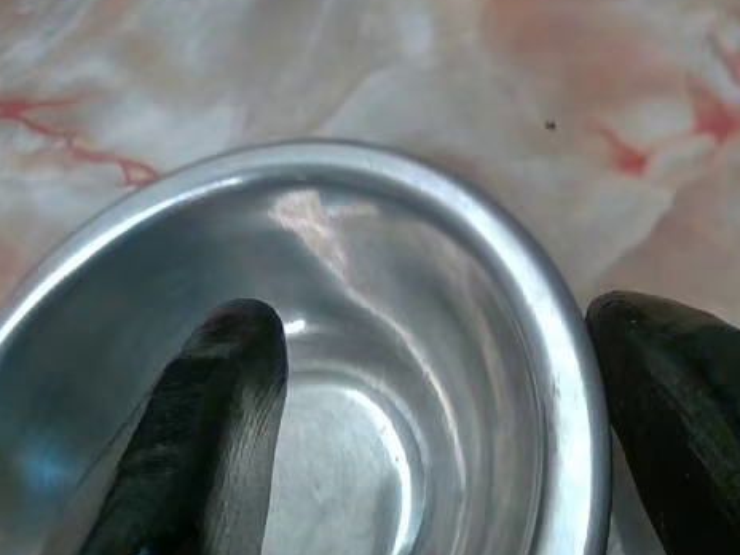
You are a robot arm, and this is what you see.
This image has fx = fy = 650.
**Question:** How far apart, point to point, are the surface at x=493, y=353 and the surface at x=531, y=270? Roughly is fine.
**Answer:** 2 cm or so.

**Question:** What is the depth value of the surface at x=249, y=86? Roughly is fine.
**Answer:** Approximately 22 cm.

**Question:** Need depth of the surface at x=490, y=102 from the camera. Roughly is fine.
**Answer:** Maybe 18 cm.

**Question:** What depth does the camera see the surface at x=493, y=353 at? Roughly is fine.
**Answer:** Depth: 11 cm.

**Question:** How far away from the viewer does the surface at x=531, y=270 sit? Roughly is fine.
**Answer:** I'd say 10 cm.

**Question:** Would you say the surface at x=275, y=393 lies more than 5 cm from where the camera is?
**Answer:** Yes

